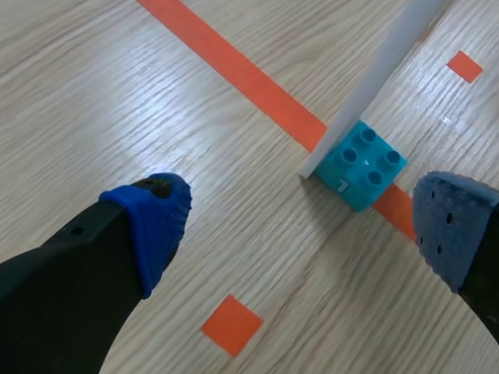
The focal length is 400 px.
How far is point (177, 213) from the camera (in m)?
0.120
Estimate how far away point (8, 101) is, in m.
0.202
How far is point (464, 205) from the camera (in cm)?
10.2
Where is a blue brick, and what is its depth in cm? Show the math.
Location: (362, 166)
Edge pixels: (338, 193), (384, 141)
Size in pixels = sqrt((384 - 338)^2 + (193 - 141)^2) = 69 px
Actual size ≈ 3.5 cm
Depth = focal length * actual size / size in pixels = 400 * 3.5 / 69 = 20.3 cm
